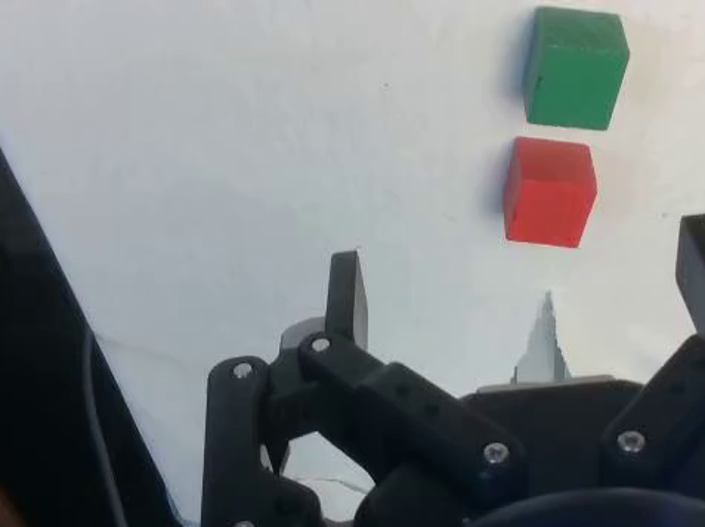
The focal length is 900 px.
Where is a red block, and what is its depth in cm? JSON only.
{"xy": [550, 191], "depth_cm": 56.3}
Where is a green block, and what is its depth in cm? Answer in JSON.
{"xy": [577, 67], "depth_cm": 50.3}
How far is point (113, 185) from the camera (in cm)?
63.3
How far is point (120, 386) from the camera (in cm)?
78.5
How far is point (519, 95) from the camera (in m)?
0.572
